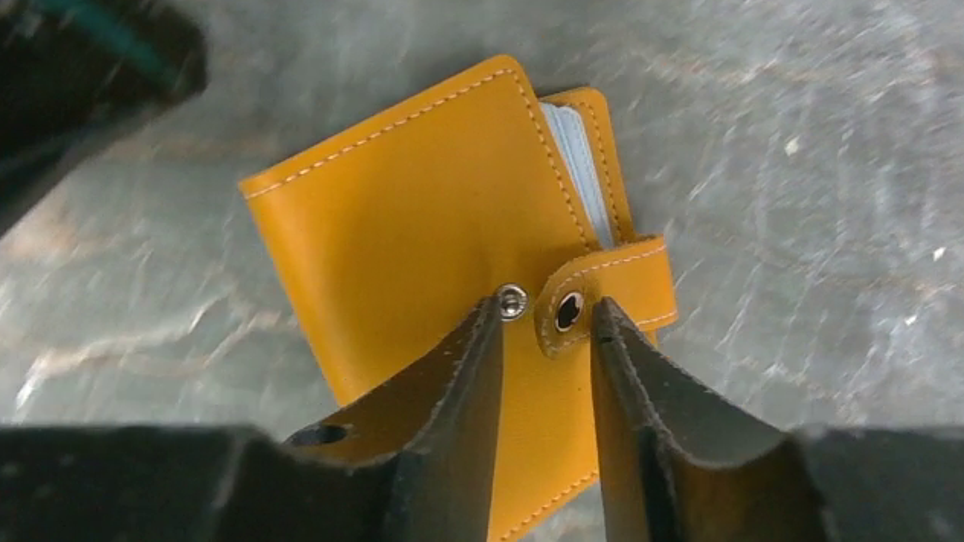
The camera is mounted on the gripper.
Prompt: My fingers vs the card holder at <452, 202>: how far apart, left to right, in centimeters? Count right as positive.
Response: -2.0

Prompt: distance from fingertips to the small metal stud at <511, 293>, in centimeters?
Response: 0.8

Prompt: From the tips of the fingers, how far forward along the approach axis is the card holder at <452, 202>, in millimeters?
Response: 14

